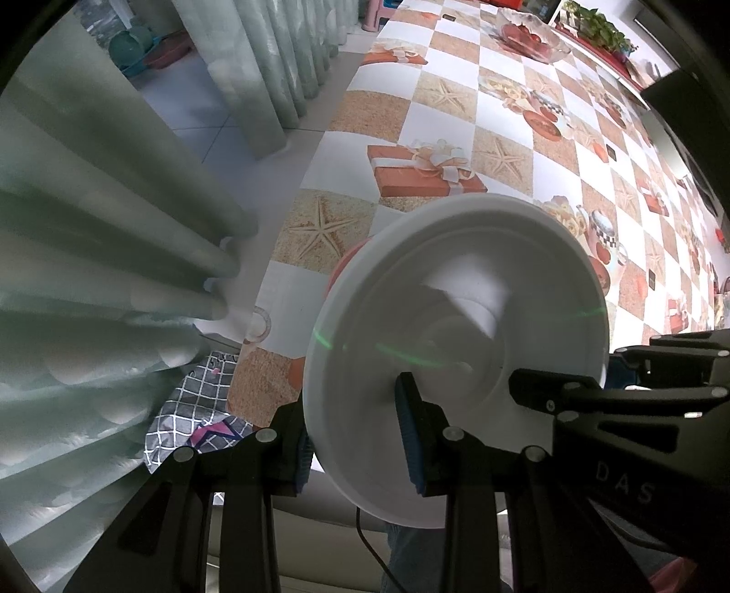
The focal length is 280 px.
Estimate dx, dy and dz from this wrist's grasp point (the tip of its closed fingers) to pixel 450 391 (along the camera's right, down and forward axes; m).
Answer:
(0.046, 0.006, 0.001)

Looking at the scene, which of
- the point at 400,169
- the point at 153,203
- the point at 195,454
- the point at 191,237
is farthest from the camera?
the point at 191,237

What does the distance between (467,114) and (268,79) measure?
0.648 metres

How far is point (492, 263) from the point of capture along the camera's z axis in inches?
4.34

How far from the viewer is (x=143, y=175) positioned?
0.325m

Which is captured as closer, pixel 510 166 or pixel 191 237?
pixel 510 166

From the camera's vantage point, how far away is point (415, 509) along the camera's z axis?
0.301 ft

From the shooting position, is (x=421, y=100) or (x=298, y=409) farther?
(x=421, y=100)

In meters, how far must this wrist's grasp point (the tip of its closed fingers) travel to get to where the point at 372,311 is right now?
0.043

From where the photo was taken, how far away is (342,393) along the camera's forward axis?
0.329ft

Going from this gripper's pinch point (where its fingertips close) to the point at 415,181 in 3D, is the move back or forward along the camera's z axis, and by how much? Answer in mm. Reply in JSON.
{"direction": "forward", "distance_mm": 74}

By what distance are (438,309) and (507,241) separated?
45mm

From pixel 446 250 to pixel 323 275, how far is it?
113 mm

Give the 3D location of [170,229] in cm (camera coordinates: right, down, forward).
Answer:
(-35.8, -15.4, 42.5)

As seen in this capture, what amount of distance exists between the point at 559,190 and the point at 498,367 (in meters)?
0.212

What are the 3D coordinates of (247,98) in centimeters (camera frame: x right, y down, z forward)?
(-28.8, -54.2, 52.1)

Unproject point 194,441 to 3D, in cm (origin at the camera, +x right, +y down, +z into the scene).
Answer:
(-42.0, 33.3, 56.2)

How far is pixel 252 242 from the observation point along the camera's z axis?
0.786 metres

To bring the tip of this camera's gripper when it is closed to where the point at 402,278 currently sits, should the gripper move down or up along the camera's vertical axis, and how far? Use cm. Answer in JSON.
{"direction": "up", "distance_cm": 4.7}

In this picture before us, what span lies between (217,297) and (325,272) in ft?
2.178

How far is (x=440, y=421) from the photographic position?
0.281 feet

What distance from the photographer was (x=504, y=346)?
5.17 inches

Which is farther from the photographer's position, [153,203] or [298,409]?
[153,203]

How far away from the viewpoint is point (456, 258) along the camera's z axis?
108 mm

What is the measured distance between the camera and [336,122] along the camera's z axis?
21.0 cm

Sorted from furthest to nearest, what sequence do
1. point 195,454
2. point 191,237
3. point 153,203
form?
point 191,237
point 153,203
point 195,454

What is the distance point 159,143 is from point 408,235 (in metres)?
0.458
